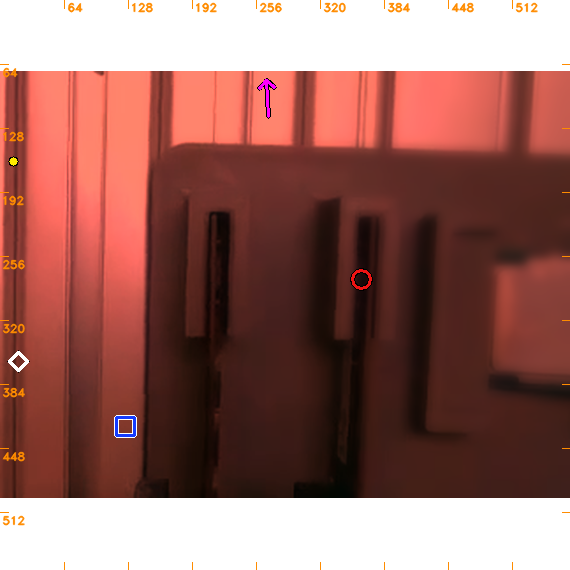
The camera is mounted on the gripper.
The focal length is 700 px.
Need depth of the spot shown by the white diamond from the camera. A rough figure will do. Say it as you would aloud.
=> nineteen centimetres
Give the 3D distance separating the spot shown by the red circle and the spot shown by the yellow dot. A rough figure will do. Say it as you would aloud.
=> ten centimetres
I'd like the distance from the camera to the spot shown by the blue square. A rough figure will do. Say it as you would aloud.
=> nineteen centimetres
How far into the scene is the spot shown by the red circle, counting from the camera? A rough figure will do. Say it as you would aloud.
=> eighteen centimetres
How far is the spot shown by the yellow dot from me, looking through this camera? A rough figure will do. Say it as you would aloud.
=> nineteen centimetres
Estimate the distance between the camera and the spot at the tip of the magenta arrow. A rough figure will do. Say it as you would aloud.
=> twenty centimetres
